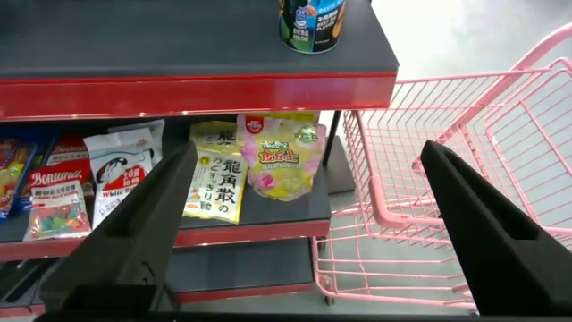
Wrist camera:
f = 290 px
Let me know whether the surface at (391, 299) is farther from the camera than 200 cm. No.
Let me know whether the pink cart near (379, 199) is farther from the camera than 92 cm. No.
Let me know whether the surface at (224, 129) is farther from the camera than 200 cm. No.
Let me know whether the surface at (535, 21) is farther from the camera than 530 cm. No.
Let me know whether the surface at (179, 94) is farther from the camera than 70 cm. No.
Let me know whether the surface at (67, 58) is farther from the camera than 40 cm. No.
